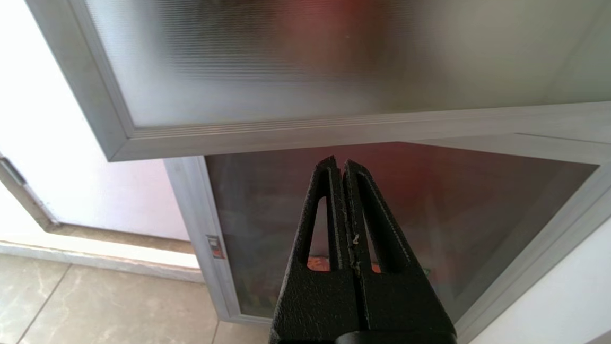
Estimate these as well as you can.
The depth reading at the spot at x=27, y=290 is 1164 millimetres.
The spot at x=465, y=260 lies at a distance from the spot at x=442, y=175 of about 226 millimetres.
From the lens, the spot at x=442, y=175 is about 481 millimetres away.
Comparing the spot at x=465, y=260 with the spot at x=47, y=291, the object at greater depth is the spot at x=47, y=291.
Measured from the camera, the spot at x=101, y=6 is 218 millimetres away.
